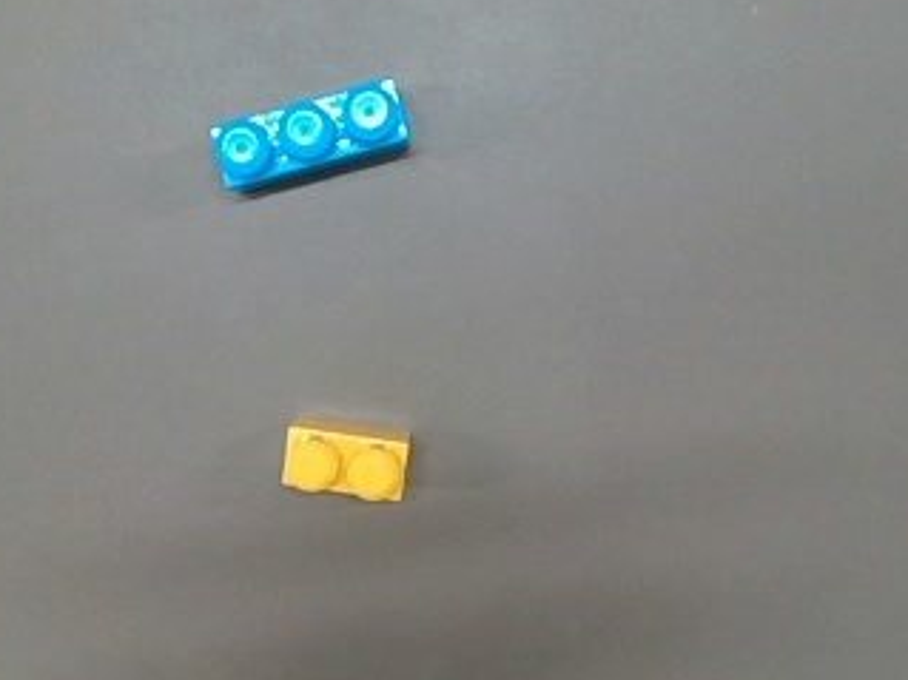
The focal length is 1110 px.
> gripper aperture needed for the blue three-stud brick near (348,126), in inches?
1.3in wide.
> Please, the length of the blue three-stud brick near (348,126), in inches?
around 3.7in
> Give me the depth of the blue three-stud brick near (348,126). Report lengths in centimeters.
Approximately 53.1cm.
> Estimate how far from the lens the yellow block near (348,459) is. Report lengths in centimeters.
56.5cm, roughly.
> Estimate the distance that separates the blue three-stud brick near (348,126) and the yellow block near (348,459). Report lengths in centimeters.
I get 16.5cm.
